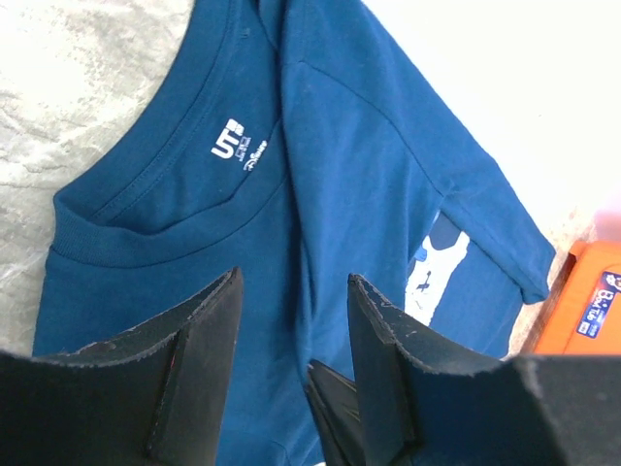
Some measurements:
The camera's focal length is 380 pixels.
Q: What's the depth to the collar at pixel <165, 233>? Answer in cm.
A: The camera is 20.2 centimeters from the collar at pixel <165, 233>.
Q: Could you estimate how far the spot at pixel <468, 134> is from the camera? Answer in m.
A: Around 0.362 meters.
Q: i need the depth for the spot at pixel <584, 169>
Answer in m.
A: 0.633 meters or so.
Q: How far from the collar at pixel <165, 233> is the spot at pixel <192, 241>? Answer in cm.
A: Looks like 1.8 centimeters.
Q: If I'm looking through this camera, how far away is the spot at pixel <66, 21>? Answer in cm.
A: Somewhere near 15.9 centimeters.
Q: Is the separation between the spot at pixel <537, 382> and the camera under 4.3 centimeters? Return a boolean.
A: true
